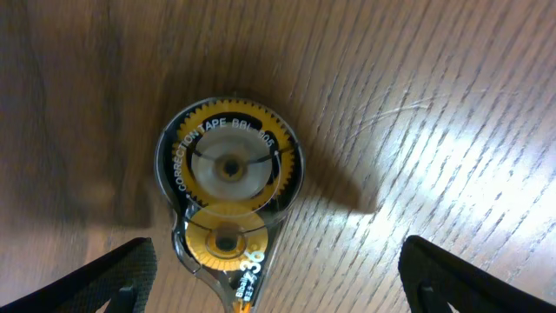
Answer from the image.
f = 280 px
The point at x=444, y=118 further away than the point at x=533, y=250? no
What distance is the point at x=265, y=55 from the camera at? 9 centimetres
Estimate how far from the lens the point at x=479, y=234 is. 12 centimetres
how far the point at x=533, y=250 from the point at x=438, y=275 9 centimetres
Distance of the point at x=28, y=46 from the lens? 9 centimetres
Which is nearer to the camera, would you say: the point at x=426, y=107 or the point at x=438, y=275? the point at x=438, y=275
